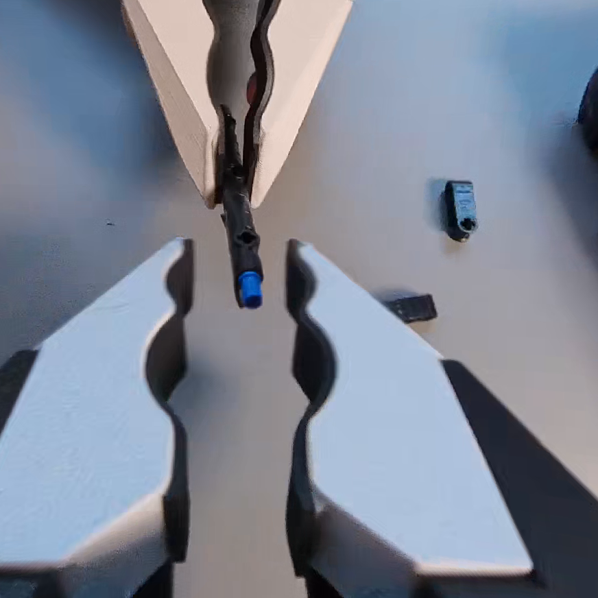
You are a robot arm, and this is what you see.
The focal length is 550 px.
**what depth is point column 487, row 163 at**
That's 0.226 metres.

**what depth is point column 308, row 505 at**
That's 0.077 metres.

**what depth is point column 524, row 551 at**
That's 0.068 metres.

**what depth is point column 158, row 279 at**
That's 0.112 metres.

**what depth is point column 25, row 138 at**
That's 0.206 metres.

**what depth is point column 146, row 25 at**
That's 0.144 metres.

